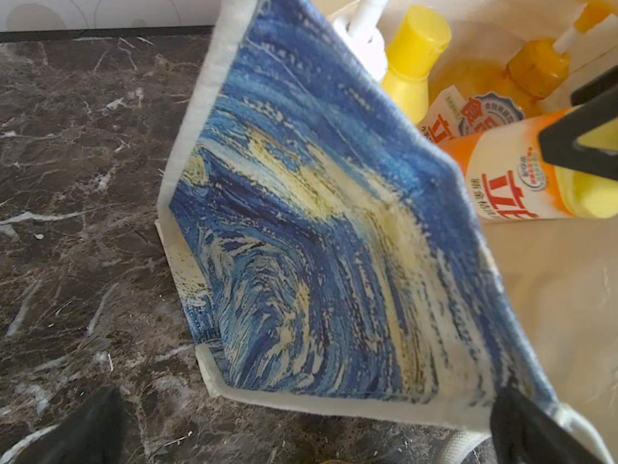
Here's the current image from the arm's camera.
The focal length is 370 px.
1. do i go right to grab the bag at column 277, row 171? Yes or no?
No.
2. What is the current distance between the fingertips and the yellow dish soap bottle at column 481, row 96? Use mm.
240 millimetres.
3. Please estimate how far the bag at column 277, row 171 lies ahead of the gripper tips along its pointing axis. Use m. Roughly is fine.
0.08 metres.
